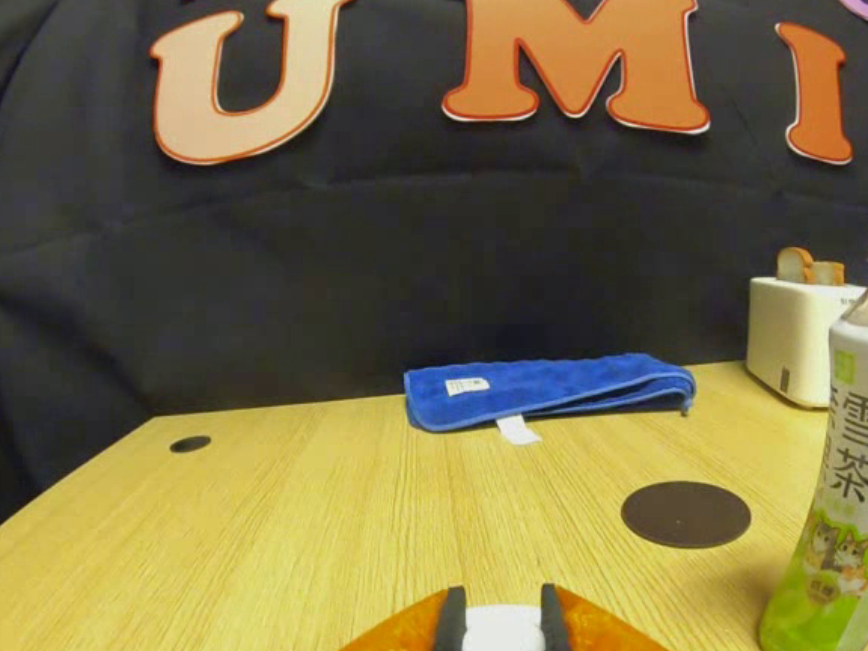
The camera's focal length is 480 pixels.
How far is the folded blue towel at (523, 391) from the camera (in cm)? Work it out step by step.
Physical size ~ 35.2 cm
Endpoints: (407, 401), (691, 377)
Apparent size = sqrt((691 - 407)**2 + (401 - 377)**2) = 285 px
Depth = focal length * physical size / apparent size = 480 * 35.2 / 285 = 59.3 cm
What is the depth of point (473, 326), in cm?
65.4
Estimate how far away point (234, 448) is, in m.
0.515
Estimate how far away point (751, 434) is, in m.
0.457
